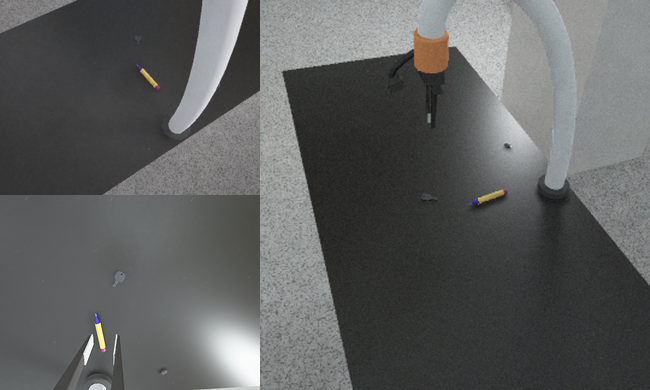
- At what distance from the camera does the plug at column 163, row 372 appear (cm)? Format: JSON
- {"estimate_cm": 45.7}
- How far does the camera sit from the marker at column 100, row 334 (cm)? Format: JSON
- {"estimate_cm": 39.5}
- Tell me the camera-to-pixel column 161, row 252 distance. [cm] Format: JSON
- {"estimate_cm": 35.3}
